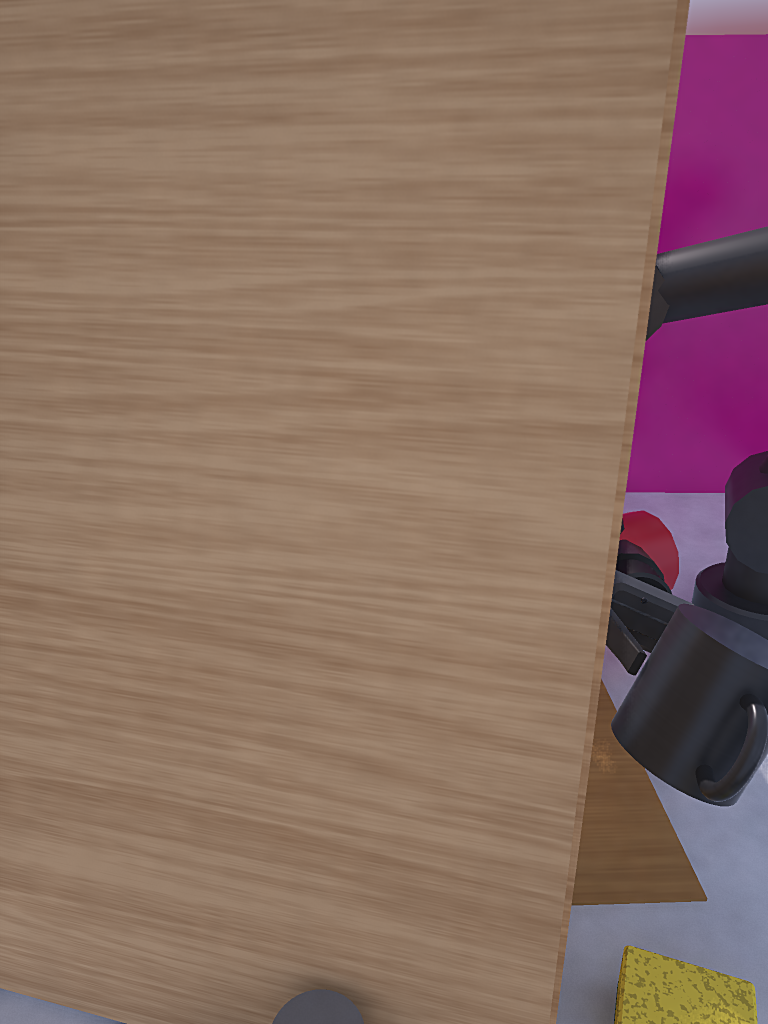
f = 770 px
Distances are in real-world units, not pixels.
point-to-point distance the spot at 382,316–the spot at 692,747: 337 mm
the spot at 458,418 depth value: 246 mm
the mug at 700,707 or the spot at 609,260 in front: the spot at 609,260
camera depth of the spot at 711,520: 1062 mm
the spot at 242,358 z-depth: 257 mm
more distant of the spot at 139,829 / the spot at 692,747: the spot at 692,747
the spot at 382,316 distance to camera: 239 mm
measured distance the spot at 458,418 to the mug at 700,707: 290 mm
